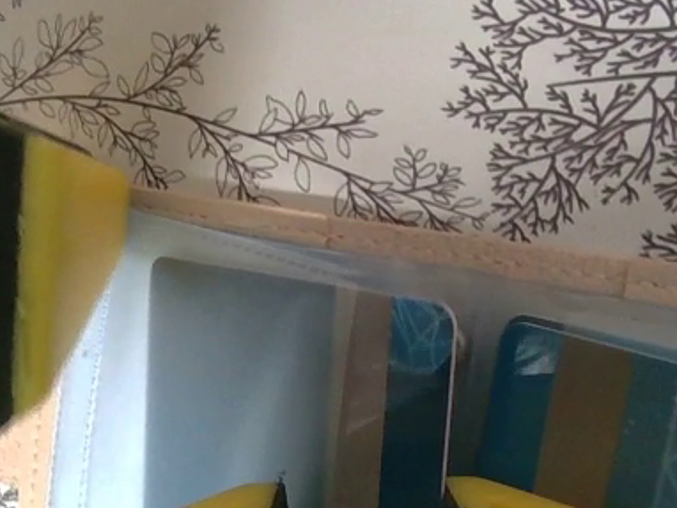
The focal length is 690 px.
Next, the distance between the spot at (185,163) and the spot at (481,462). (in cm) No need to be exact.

about 7 cm

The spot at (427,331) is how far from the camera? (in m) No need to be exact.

about 0.10 m

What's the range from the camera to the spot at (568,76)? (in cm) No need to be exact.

about 9 cm

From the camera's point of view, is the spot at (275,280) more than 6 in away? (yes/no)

no

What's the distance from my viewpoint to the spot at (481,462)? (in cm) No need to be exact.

about 10 cm

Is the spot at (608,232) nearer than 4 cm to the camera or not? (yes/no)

no

